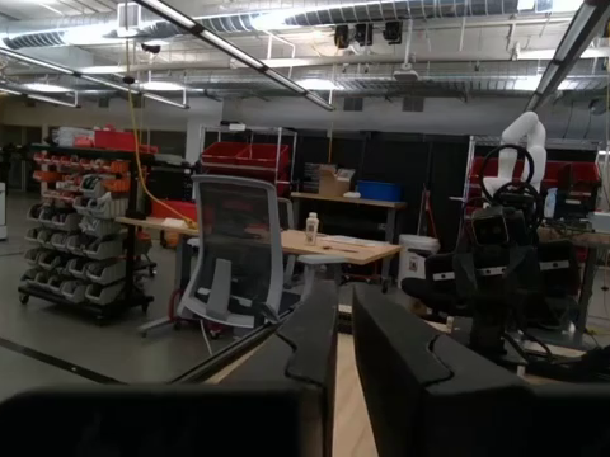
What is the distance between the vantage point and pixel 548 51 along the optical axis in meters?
3.49

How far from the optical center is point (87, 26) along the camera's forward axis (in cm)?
406.4

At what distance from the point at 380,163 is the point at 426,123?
1168mm

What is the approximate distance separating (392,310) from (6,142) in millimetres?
6634

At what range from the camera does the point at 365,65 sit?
445.2 centimetres

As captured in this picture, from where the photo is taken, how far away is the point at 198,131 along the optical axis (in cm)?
508.5

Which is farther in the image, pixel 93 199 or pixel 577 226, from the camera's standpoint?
pixel 93 199

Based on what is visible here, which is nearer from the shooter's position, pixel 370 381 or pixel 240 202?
pixel 370 381

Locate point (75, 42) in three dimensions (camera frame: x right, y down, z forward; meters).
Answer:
(-2.386, -1.935, 4.262)

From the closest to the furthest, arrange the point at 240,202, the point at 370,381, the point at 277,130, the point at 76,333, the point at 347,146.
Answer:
the point at 370,381 → the point at 240,202 → the point at 76,333 → the point at 347,146 → the point at 277,130

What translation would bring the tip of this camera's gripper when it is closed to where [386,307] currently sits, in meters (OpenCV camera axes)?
(0.007, -0.003, -0.021)

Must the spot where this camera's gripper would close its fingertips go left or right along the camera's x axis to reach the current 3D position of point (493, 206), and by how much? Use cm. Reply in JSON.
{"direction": "right", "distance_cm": 27.5}

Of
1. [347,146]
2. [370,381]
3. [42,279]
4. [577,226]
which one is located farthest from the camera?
[347,146]

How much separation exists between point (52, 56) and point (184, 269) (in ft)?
12.86

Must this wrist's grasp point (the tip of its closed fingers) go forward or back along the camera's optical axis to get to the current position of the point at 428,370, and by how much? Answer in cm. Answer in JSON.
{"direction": "back", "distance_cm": 4.7}

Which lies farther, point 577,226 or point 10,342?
point 10,342

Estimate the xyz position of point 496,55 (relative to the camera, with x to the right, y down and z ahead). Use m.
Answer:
(1.722, -1.563, 3.687)

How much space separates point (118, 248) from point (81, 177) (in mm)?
565

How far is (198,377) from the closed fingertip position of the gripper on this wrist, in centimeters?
51.0

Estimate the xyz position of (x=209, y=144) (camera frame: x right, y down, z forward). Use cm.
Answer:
(-114.9, -101.0, 493.4)

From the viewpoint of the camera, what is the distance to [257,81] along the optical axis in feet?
15.95

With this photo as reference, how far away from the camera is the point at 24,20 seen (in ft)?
14.22

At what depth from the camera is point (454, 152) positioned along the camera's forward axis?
3568 millimetres

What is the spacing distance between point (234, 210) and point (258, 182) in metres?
0.19

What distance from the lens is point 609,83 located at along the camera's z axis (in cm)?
339.3

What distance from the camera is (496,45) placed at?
145.03 inches

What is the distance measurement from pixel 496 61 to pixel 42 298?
14.226 ft
